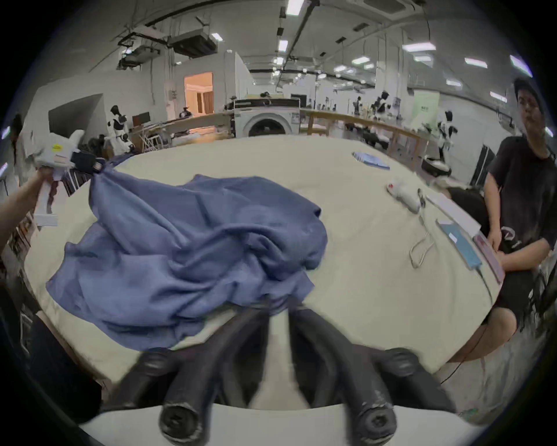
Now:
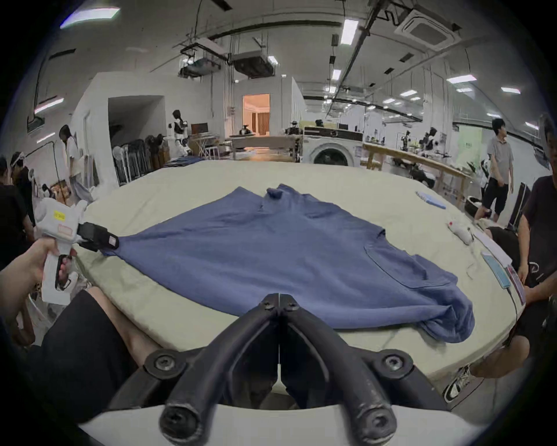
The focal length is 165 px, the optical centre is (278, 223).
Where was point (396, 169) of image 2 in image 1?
[347, 133]
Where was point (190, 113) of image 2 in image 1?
[131, 105]
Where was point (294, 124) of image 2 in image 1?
[233, 99]
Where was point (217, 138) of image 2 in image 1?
[160, 126]
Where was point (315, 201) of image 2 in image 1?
[202, 184]
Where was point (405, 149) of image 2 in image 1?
[356, 114]
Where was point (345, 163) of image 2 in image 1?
[283, 131]
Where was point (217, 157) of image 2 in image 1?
[160, 145]
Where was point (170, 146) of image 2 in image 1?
[113, 144]
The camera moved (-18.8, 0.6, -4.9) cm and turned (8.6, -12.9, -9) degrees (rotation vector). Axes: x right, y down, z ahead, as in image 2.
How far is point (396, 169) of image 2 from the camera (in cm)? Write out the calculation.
Same point in image 1: (347, 133)
Lens distortion: too large to triangulate
Depth ≈ 470.7 cm
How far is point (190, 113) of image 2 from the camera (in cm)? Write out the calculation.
Same point in image 1: (131, 105)
Lens distortion: too large to triangulate
Depth ≈ 429.7 cm
